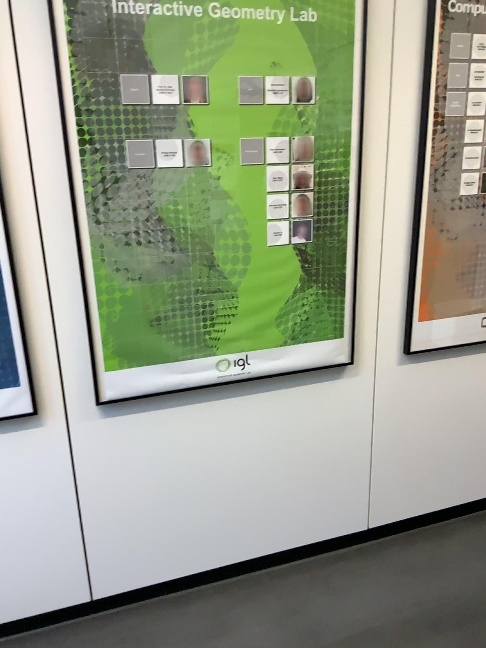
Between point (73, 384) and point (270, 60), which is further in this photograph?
point (73, 384)

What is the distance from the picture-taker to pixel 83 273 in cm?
160

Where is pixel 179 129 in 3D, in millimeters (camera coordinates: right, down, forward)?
(-180, -542, 1552)

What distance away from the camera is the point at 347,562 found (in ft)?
7.09

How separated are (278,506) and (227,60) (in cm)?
158

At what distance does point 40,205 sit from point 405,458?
66.2 inches

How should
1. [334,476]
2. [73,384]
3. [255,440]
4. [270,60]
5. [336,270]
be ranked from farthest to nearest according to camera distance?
[334,476] → [255,440] → [336,270] → [73,384] → [270,60]

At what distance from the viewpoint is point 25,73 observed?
141cm

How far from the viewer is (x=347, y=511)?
7.21 ft

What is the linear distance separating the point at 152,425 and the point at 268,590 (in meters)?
0.82

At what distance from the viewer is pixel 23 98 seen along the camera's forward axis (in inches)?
56.3

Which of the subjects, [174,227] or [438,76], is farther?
[438,76]

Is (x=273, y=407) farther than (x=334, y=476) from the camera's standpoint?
No

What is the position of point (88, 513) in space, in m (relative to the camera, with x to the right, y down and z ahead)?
(-0.52, 0.67, 1.83)

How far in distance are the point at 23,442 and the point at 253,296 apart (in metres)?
0.86

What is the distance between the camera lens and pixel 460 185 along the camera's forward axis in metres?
1.89

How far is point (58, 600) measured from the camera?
1.88 m

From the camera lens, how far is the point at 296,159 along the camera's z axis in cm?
169

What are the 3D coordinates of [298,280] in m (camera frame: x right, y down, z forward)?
(0.19, -0.12, 1.81)

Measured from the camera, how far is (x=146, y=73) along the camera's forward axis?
1.49 metres

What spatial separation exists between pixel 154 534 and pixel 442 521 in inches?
50.4

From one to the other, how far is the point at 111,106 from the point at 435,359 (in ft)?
4.87

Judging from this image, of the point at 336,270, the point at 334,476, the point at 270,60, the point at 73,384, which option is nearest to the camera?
the point at 270,60
